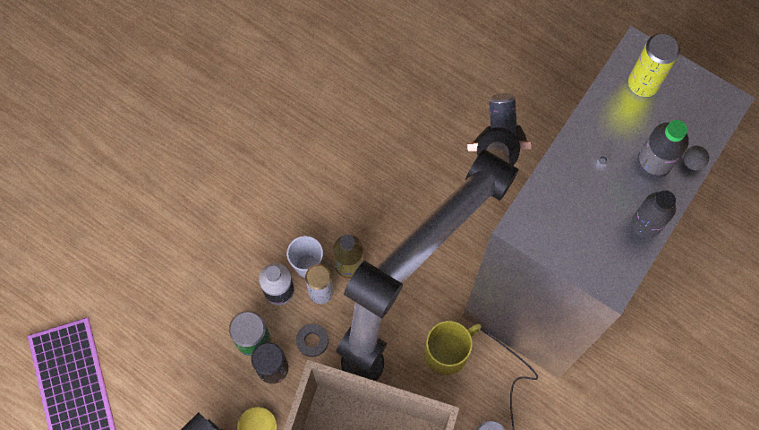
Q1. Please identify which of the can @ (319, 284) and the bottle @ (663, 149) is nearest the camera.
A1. the bottle

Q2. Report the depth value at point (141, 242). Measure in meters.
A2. about 2.37 m

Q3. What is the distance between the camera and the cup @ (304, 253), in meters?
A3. about 2.35 m

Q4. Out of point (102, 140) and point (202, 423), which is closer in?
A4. point (202, 423)

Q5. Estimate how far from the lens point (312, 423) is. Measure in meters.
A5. about 2.25 m

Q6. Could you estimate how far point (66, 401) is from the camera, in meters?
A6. about 2.25 m

